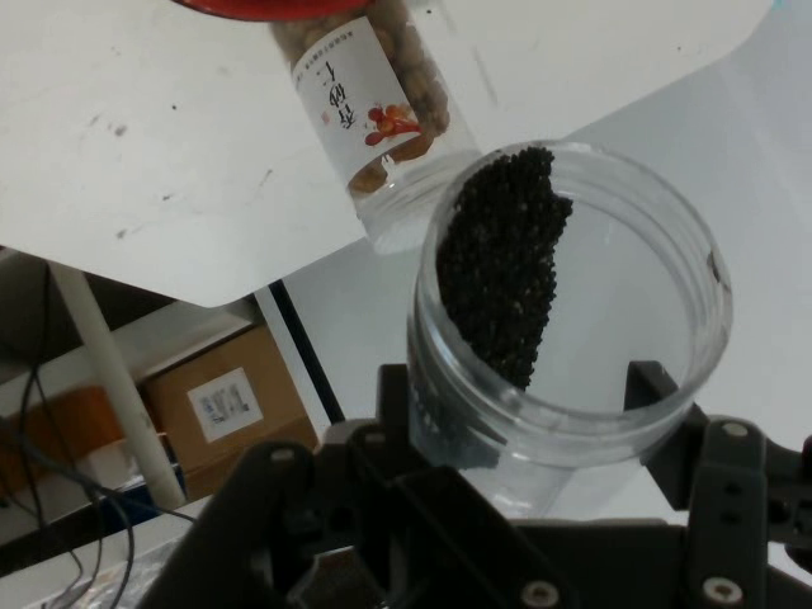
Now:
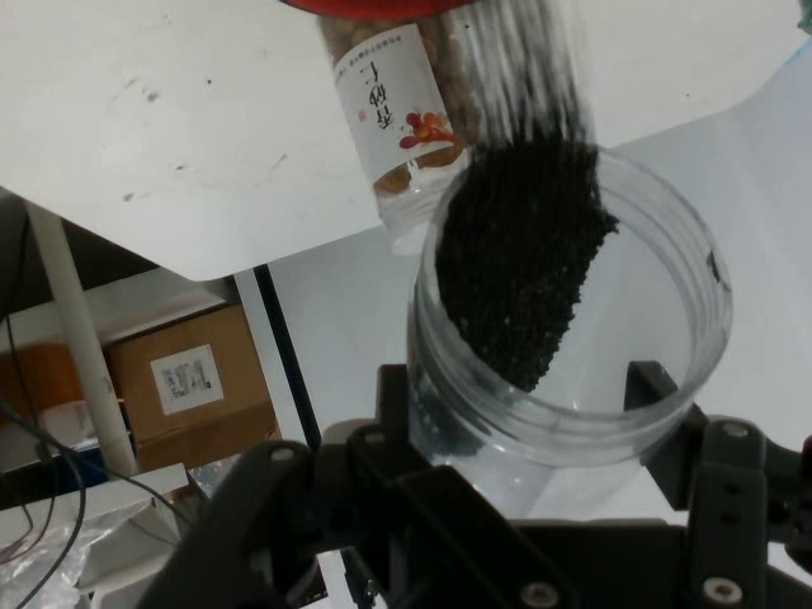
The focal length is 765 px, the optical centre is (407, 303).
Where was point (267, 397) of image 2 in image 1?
[303, 412]
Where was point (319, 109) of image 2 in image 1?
[293, 119]
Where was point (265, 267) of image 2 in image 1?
[280, 283]
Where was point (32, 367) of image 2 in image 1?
[71, 413]
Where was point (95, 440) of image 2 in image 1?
[141, 477]
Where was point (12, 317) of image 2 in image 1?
[41, 369]
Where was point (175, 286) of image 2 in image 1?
[200, 314]
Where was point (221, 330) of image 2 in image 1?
[251, 352]
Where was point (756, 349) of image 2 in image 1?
[791, 298]
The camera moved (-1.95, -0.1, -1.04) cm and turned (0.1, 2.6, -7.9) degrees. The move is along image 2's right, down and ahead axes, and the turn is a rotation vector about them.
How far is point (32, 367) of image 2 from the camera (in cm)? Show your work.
In image 1: (71, 413)
Lens distortion: small
Without the rotation = (71, 413) rotated by (-0.1, -2.6, 7.9) degrees = (16, 366)
Shift in x = 16 - 32 = -16 px
Pixels from centre = 16 - 407 = -391 px
Depth = (focal length * move right - pixels from centre * move ahead) / shift = (765 * (-1.95) - (-391) * (-1.04)) / (-16) = (-1491.75 - 406.64) / (-16) = -1898.39 / (-16) = 118.6 cm
